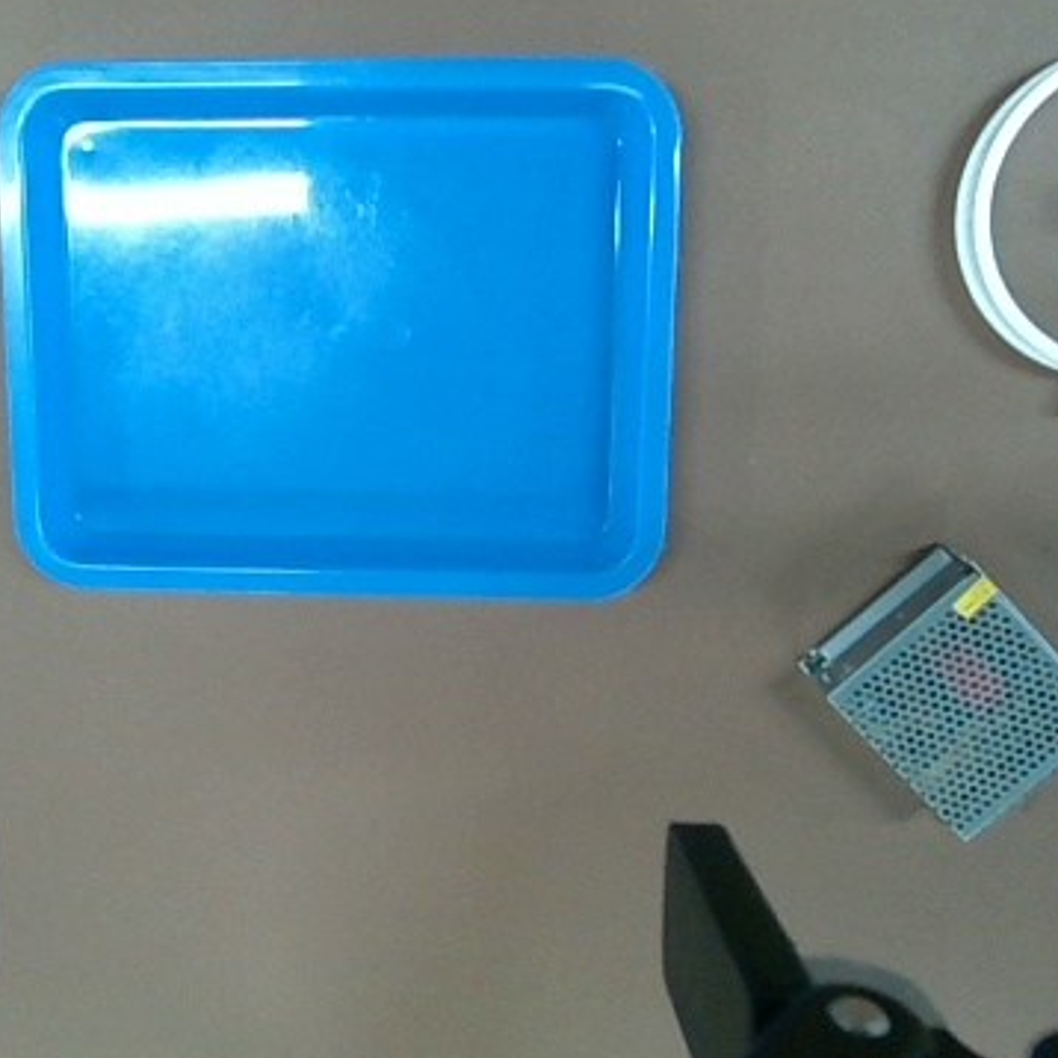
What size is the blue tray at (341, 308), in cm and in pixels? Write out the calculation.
Physical size ≈ 33.4 cm
Opposite edges: (7, 329), (672, 329)
Size in pixels = 672 - 7 = 665 px
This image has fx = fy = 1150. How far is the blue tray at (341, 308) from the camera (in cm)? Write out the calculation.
Depth = focal length * physical size / size in pixels = 1150 * 33.4 / 665 = 57.8 cm
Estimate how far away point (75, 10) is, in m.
0.576
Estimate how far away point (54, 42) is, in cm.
57.9
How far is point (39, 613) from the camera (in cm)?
63.0
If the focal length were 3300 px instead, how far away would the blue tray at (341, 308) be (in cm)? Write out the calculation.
Depth = focal length * physical size / size in pixels = 3300 * 33.4 / 665 = 165.7 cm
